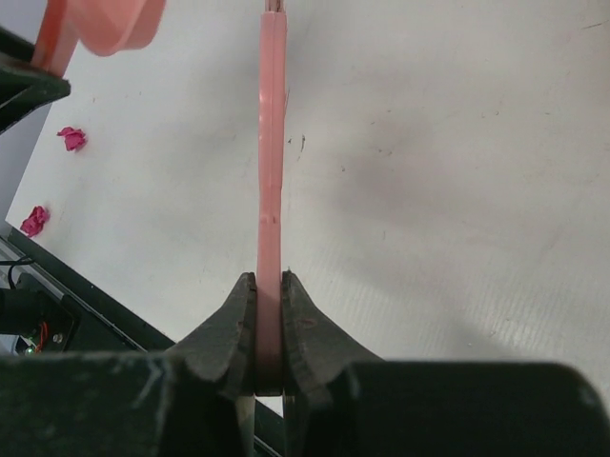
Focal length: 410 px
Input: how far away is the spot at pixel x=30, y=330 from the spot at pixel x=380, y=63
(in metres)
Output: about 0.572 m
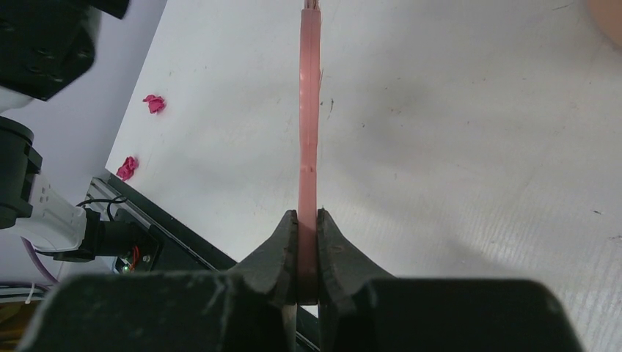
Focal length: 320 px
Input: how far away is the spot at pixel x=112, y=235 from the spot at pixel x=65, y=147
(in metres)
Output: about 0.342 m
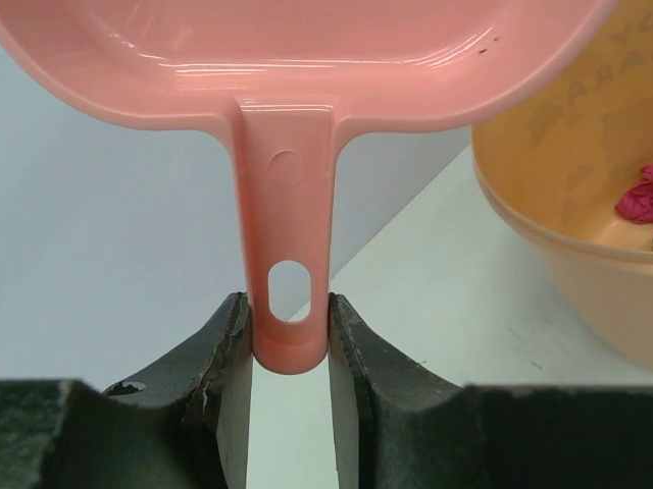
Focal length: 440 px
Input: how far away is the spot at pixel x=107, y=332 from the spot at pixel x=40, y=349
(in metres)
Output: about 0.073 m
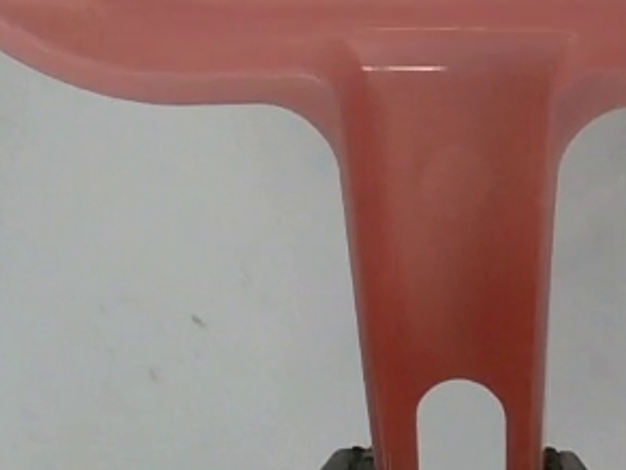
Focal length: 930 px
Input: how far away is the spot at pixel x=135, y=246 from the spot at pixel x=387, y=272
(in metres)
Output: about 0.280 m
